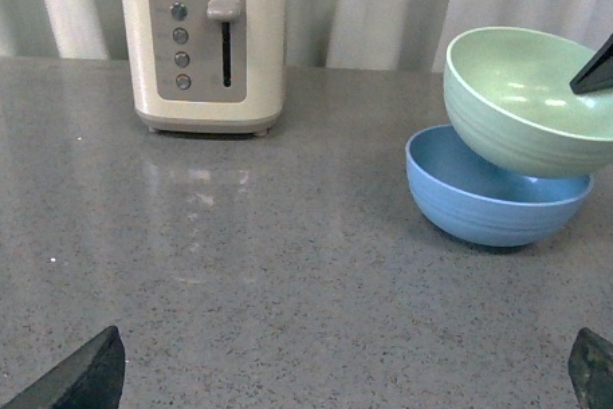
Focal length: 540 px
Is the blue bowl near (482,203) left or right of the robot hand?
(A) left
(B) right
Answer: (B) right
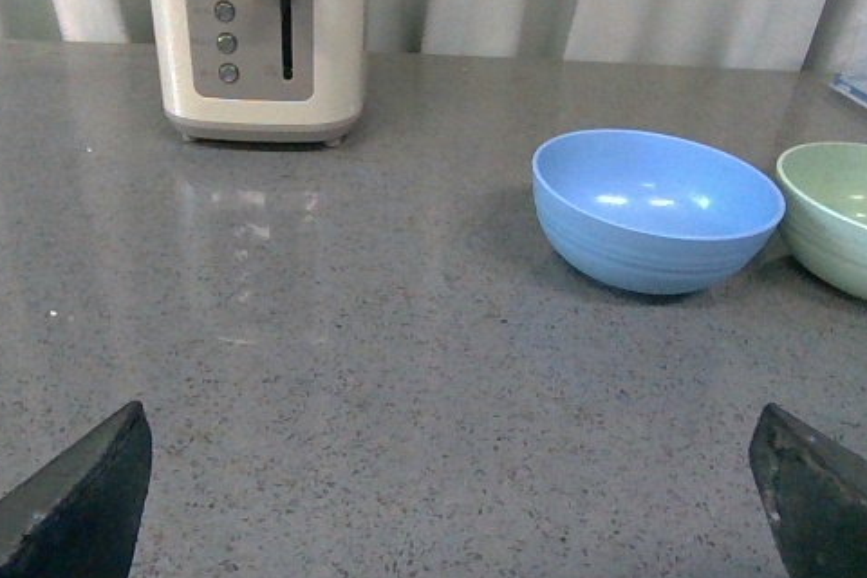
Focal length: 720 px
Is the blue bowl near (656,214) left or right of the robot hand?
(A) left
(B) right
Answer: (B) right
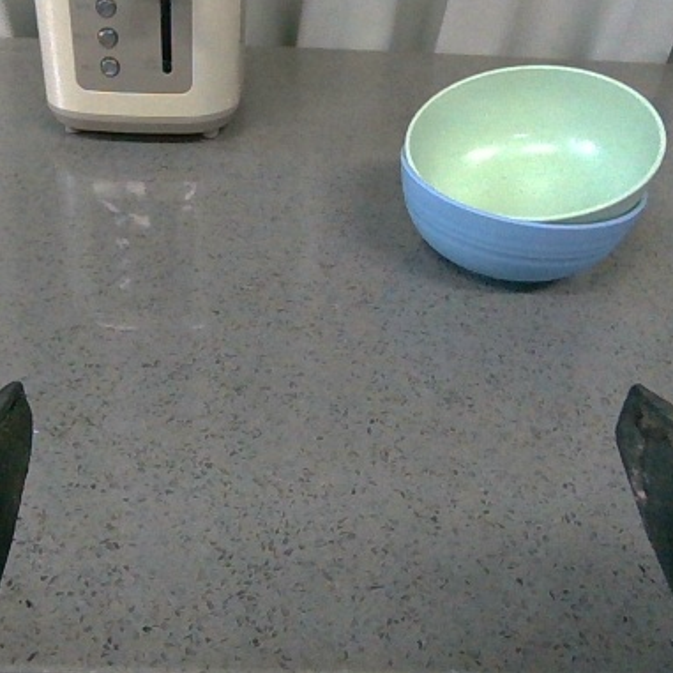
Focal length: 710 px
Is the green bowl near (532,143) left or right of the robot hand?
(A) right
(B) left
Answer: (A) right
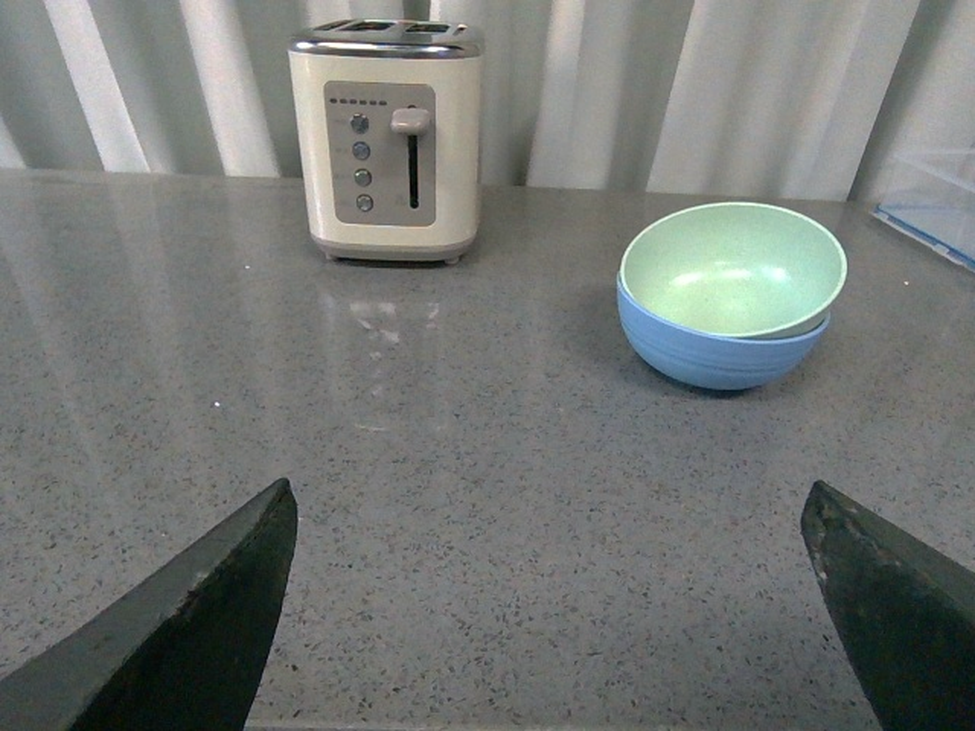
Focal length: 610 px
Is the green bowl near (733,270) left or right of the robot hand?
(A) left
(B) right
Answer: (B) right
